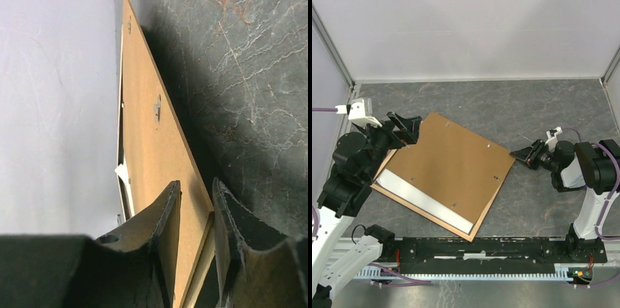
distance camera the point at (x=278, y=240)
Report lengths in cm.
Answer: 6.8
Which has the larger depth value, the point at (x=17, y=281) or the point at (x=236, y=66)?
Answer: point at (x=236, y=66)
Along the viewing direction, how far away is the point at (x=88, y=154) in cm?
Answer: 85.8
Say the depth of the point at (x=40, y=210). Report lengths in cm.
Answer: 85.8
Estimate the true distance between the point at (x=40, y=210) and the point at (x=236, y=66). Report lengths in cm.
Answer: 81.6
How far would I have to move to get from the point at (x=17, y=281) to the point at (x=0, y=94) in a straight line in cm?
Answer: 86.1
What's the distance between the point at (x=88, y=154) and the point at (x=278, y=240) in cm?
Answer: 82.1
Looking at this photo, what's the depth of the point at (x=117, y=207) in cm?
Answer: 90.2
